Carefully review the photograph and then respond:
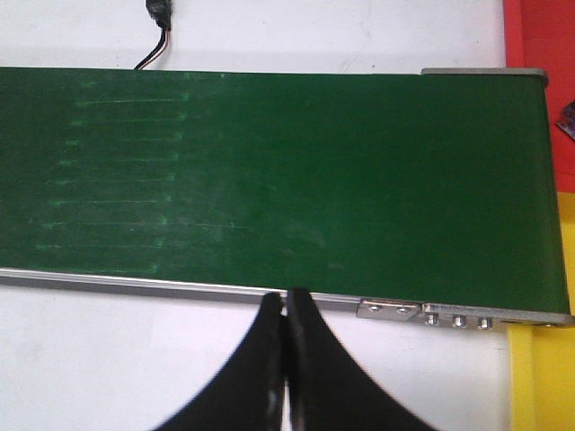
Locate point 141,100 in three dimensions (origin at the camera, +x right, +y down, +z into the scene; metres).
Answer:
(-0.098, -0.072, 0.305)

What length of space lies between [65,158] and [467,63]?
321mm

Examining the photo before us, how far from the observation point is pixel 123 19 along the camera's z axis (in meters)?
0.422

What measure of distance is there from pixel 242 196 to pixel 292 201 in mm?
32

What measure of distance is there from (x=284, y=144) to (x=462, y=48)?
20.0 centimetres

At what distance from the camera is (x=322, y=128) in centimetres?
28.6

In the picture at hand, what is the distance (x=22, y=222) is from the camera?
0.924 ft

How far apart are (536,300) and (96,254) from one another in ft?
0.826

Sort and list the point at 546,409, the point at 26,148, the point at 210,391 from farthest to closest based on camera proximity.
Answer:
1. the point at 26,148
2. the point at 546,409
3. the point at 210,391

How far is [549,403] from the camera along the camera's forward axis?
0.918ft

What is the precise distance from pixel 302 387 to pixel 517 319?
20.6 cm

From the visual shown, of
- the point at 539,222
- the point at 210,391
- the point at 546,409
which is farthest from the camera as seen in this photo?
the point at 546,409

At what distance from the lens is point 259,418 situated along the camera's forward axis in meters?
0.063

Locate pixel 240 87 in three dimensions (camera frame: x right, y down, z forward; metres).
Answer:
(-0.030, -0.080, 0.302)

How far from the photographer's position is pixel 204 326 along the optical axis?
31.8 centimetres

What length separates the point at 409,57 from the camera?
0.380 m

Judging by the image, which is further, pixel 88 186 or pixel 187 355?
pixel 187 355

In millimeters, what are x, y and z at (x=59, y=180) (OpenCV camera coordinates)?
(-146, -16, 290)

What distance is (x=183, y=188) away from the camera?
11.03 inches

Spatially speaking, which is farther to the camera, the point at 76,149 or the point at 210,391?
the point at 76,149

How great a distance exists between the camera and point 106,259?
0.880 feet

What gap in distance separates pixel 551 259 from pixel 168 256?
21.7 cm
